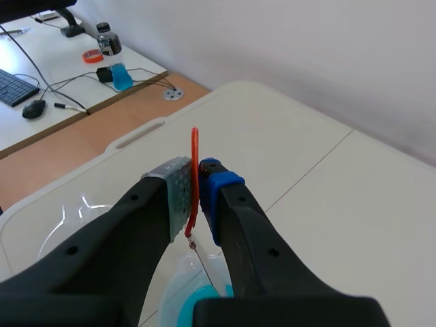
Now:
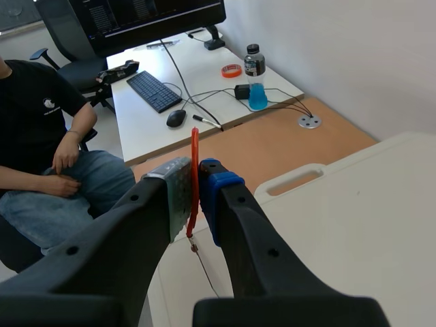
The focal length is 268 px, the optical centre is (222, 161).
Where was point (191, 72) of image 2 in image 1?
[48, 61]
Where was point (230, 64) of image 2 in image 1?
[92, 49]
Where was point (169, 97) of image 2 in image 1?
[24, 88]
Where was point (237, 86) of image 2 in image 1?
[98, 69]
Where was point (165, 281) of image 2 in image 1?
[10, 246]
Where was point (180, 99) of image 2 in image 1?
[38, 89]
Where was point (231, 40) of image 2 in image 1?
[91, 26]
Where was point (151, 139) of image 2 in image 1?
[5, 135]
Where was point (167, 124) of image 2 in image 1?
[24, 116]
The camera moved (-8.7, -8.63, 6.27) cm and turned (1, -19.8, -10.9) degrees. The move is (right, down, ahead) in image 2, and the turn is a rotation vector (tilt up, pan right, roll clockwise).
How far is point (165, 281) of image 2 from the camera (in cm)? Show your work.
Match in image 1: (10, 246)
Lens distortion: too large to triangulate
Estimated depth ≈ 36.3 cm
